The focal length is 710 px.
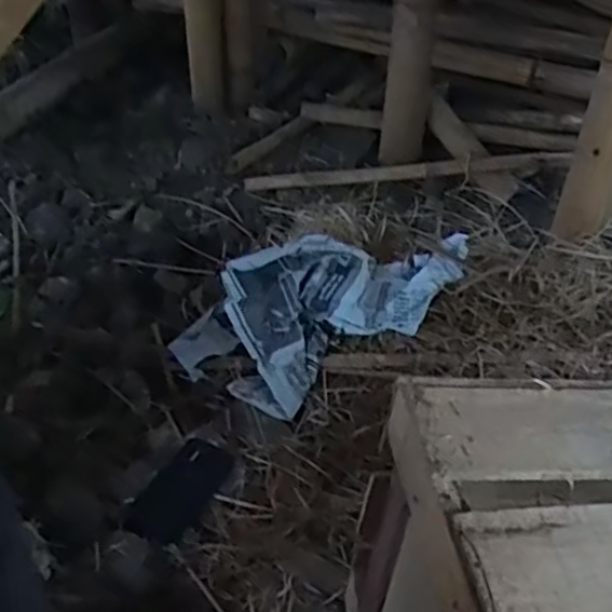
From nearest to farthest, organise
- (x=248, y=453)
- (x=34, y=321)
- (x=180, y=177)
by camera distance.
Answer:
(x=248, y=453) → (x=34, y=321) → (x=180, y=177)

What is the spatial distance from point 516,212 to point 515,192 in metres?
0.099

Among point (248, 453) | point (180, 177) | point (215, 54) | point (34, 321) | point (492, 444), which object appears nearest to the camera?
point (492, 444)

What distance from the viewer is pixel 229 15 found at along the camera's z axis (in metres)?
1.768

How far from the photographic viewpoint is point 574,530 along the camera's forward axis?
1.570ft

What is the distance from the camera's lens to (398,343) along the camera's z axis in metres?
1.195

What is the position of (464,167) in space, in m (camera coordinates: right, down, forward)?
(0.360, -0.313, 1.610)

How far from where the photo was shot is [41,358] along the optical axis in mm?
1189

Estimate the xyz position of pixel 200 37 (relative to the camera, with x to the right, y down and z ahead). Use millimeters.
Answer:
(-263, -668, 1776)

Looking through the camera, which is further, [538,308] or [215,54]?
[215,54]

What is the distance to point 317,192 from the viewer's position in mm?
1639

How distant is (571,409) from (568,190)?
88.6 cm

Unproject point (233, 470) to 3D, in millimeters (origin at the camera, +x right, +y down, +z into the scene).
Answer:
(-104, 237, 1020)

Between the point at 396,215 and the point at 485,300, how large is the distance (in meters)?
0.320

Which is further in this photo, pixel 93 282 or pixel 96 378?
pixel 93 282

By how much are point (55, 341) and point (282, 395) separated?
407mm

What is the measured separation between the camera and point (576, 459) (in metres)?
0.538

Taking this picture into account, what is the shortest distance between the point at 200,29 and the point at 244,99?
0.208m

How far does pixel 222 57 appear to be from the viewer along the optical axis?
1.822 meters

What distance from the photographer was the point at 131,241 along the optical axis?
1.442 m

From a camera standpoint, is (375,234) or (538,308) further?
(375,234)

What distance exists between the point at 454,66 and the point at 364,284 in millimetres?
872

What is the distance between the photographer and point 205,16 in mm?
1749
